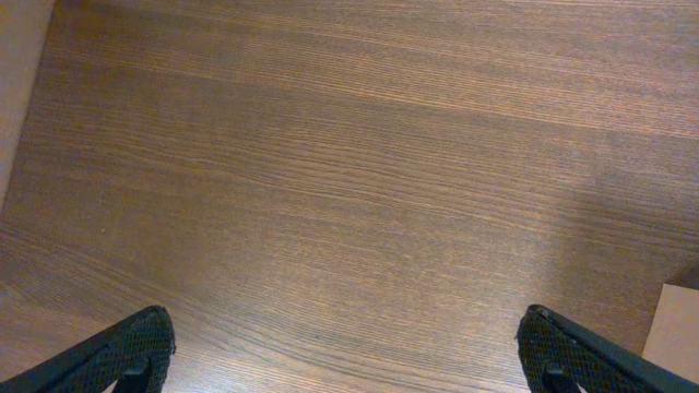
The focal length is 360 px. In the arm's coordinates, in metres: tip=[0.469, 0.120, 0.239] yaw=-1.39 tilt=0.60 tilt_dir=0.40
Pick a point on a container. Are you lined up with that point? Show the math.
Container: at (675, 334)
Going straight down, the gripper lands at: (387, 265)
Offset right in the picture ~ 0.236 m
Offset up in the picture ~ -0.051 m
Picture right, in the arm's axes = (cos(yaw), sin(yaw)) = (cos(-1.39), sin(-1.39)) = (0.180, -0.984)
Picture up, in the arm's axes = (-sin(yaw), cos(yaw)) = (0.984, 0.180)
Move = offset right * picture right + offset up * picture up = 0.236 * (0.180, -0.984) + (-0.051) * (0.984, 0.180) = (-0.008, -0.241) m
Target = tip + move = (0.469, 0.120) + (-0.008, -0.241) = (0.461, -0.121) m
Distance to move = sqrt((-0.008)**2 + (-0.241)**2) = 0.241 m
Lined up (within 0.02 m)? 0.241 >= 0.02, so no
